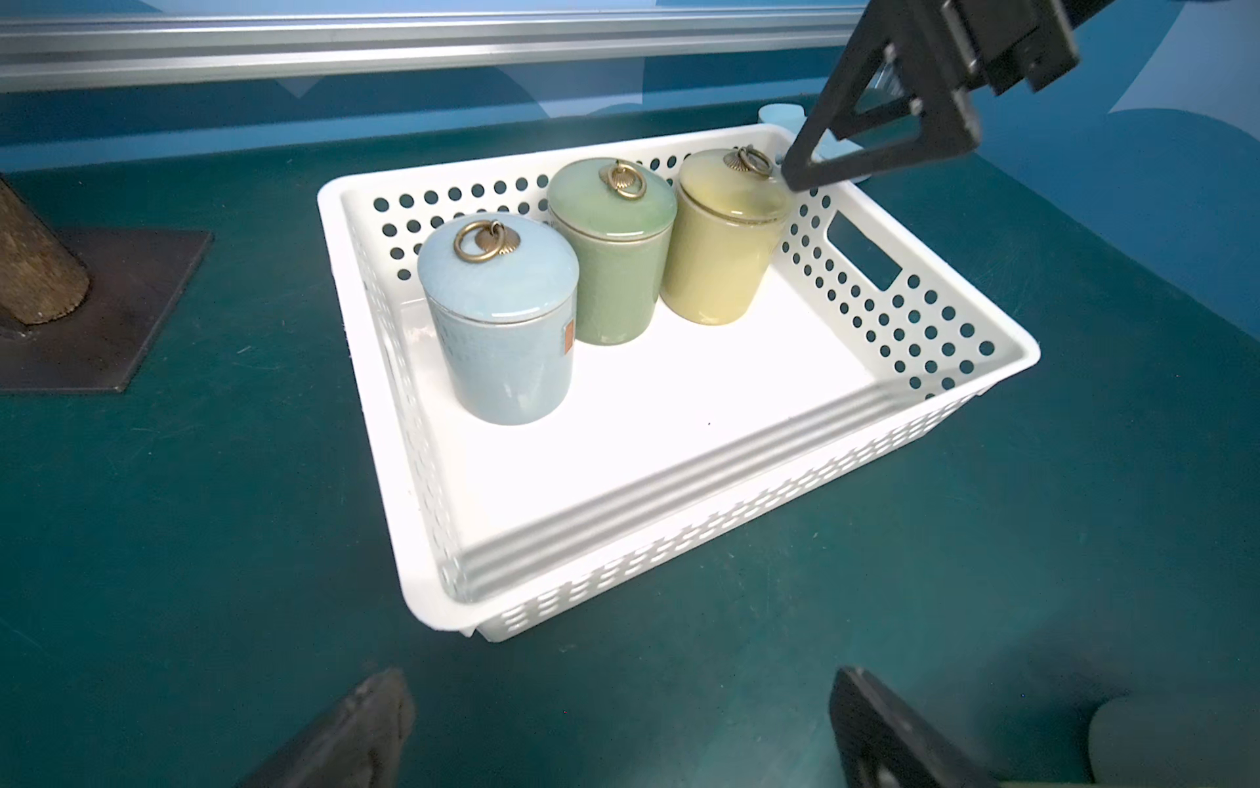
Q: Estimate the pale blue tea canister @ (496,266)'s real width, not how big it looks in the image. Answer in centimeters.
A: 7.1
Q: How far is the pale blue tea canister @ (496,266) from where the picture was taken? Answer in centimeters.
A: 20.6
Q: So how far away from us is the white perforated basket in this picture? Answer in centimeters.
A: 28.5
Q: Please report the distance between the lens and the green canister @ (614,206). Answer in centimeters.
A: 24.2
